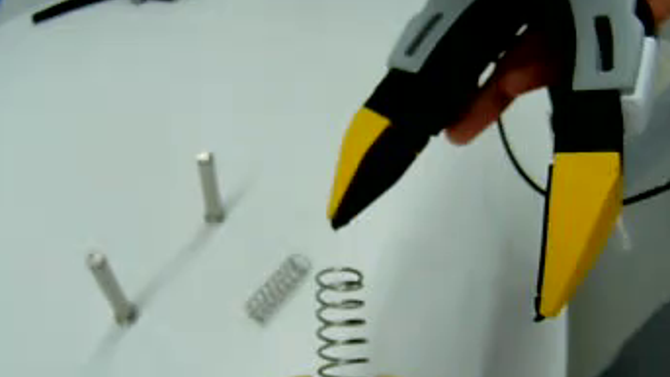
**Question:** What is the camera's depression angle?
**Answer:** 41°

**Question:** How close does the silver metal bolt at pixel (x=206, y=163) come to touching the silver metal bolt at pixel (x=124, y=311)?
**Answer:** 90 millimeters

